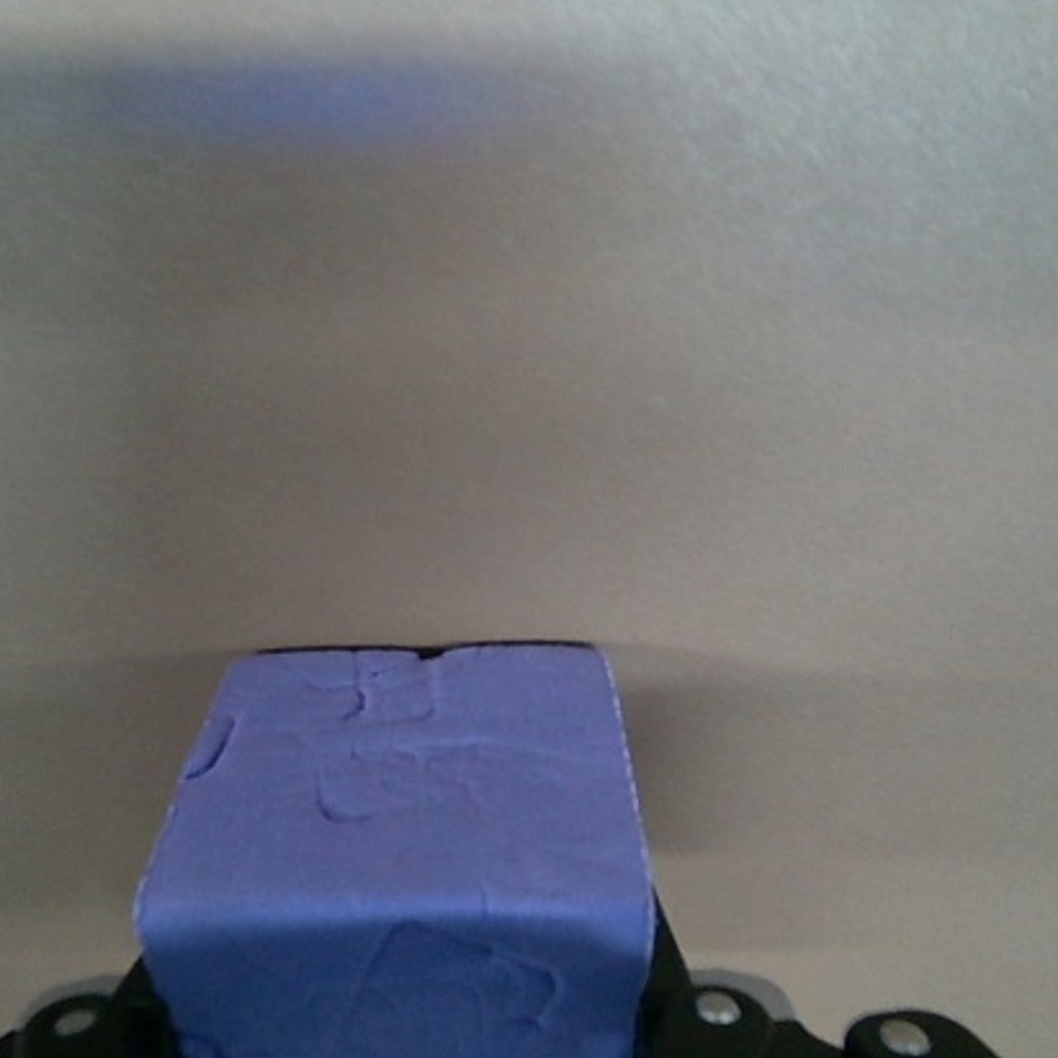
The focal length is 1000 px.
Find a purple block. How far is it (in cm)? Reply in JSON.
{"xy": [395, 907], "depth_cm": 11.3}
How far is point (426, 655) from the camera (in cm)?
16.0
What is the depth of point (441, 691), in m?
0.149
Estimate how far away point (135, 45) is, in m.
0.124
